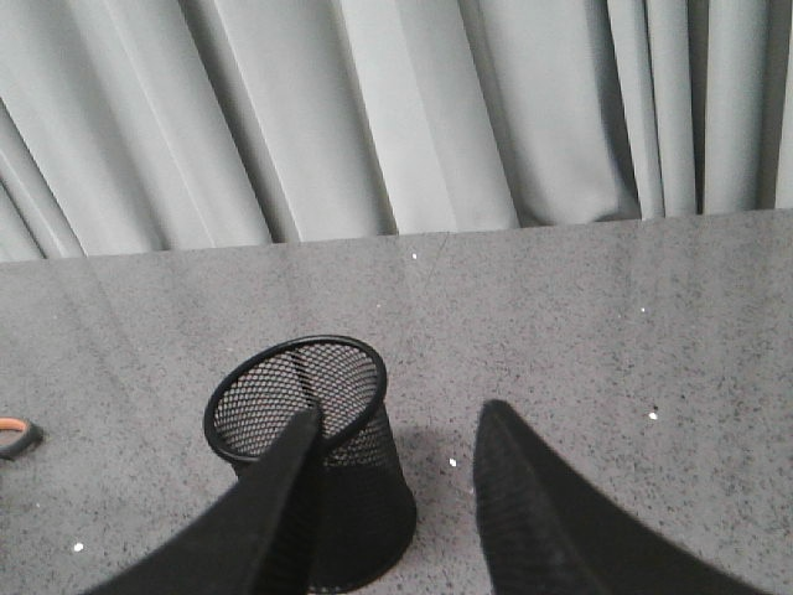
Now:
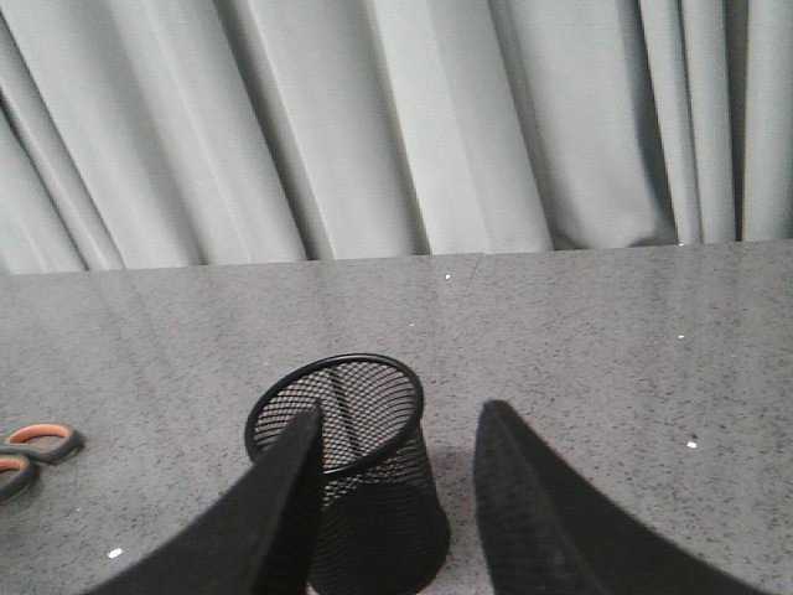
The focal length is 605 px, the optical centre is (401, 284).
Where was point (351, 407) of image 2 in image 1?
[315, 389]
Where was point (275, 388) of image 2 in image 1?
[236, 373]
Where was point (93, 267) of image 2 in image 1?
[51, 255]
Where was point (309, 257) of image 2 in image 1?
[274, 239]
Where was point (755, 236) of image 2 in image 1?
[715, 208]
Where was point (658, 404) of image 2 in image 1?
[620, 377]
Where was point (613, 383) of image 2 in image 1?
[577, 358]
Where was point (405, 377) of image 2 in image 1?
[369, 358]
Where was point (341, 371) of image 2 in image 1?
[304, 353]
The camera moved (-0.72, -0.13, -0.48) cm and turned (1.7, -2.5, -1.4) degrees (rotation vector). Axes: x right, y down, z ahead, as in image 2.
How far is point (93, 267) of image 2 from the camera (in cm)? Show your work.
Match in image 1: (51, 255)
Lens distortion: small
Without the rotation = (51, 255) rotated by (-1.7, 2.5, 1.4) degrees = (86, 265)
Parallax in x = 86 - 93 = -7 px, too small to triangulate
Depth: about 83.7 cm
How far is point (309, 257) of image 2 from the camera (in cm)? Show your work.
Match in image 1: (274, 239)
Lens distortion: small
Without the rotation = (274, 239) rotated by (-1.7, 2.5, 1.4) degrees = (302, 255)
Parallax in x = 302 - 309 = -7 px, too small to triangulate
Depth: about 73.8 cm
